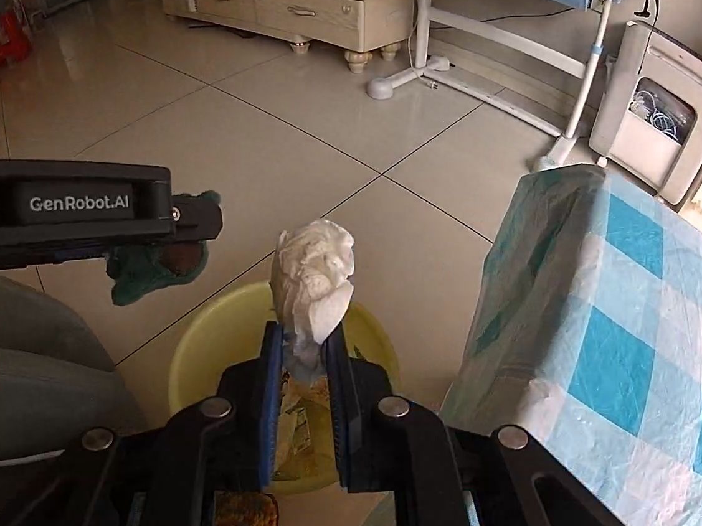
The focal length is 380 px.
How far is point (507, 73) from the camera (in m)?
1.17
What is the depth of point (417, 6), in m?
1.12
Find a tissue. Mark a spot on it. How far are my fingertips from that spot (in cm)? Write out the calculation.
Where the fingertips would meet: pixel (308, 346), depth ≈ 12.9 cm
Tissue: pixel (313, 259), depth ≈ 12.7 cm
Ahead = object depth - fingertip depth = 12.7 - 12.9 = -0.2 cm
Right of the fingertips ≈ 0.1 cm
Down from the fingertips ≈ -3.0 cm
Distance = sqrt(ahead^2 + right^2 + down^2) = sqrt((-0.2)^2 + 0.1^2 + (-3.0)^2) = 3.0 cm
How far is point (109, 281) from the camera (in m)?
0.73
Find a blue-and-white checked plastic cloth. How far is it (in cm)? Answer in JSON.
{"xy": [621, 338], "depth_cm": 14.9}
